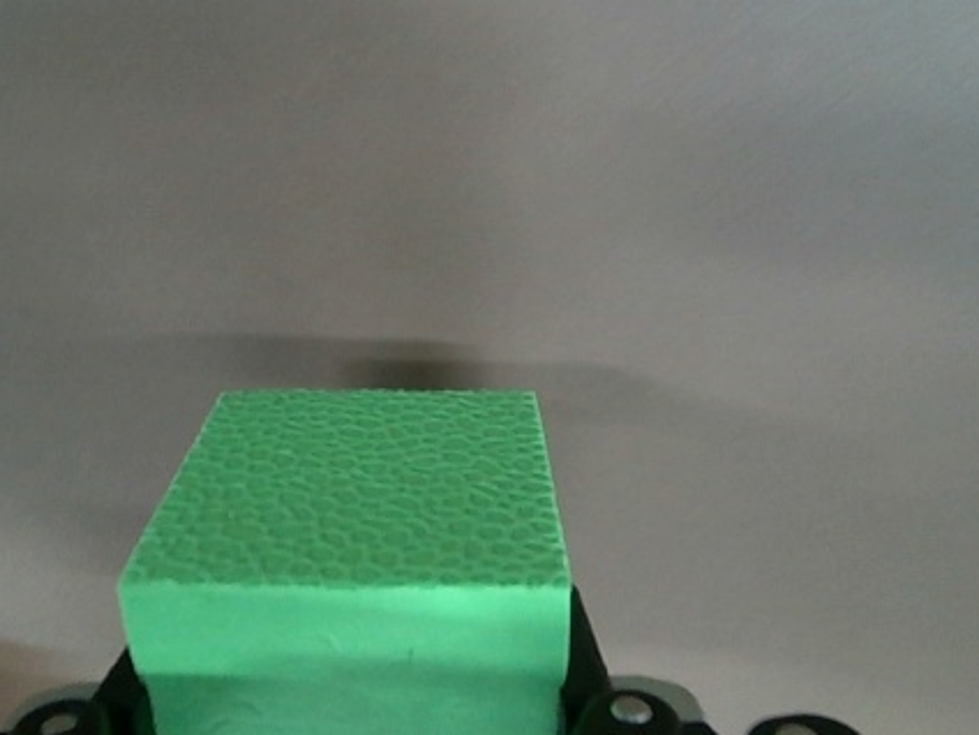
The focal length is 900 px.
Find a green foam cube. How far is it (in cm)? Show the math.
Location: (347, 578)
Endpoints: (125, 620), (569, 620)
Size in pixels = 569 - 125 = 444 px
Physical size ~ 5.8 cm
Distance from the camera = focal length * physical size / size in pixels = 900 * 5.8 / 444 = 11.8 cm
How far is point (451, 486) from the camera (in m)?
0.13
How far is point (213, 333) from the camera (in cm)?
20.4
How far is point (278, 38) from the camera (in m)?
0.18
